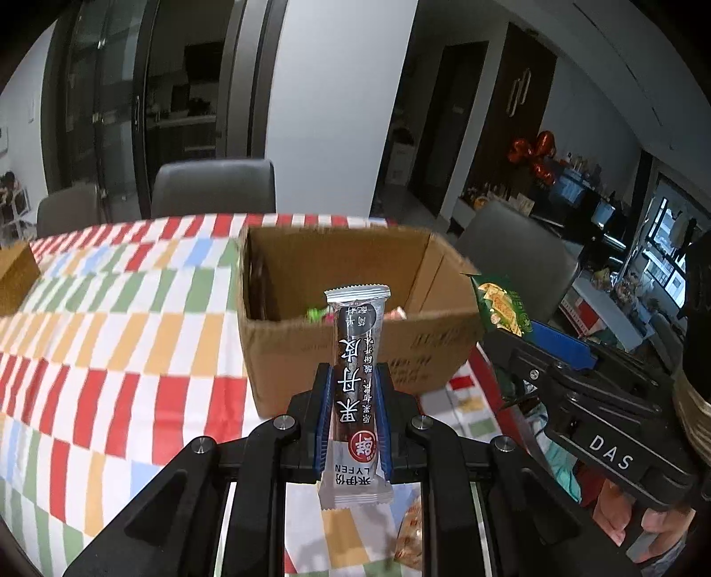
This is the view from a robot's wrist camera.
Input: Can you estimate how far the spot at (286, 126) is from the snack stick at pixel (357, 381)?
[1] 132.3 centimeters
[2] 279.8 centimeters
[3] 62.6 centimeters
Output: [1]
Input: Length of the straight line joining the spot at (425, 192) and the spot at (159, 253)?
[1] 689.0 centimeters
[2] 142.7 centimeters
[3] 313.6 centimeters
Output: [3]
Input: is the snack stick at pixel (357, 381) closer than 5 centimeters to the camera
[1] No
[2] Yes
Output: [1]
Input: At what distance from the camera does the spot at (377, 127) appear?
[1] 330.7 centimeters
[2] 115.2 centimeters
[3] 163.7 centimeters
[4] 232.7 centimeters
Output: [2]
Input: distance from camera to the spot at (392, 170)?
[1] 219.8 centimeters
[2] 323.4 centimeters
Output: [2]
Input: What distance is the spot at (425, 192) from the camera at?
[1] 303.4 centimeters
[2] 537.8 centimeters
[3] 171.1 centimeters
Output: [1]
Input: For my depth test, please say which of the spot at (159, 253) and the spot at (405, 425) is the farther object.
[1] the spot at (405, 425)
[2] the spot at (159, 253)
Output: [2]
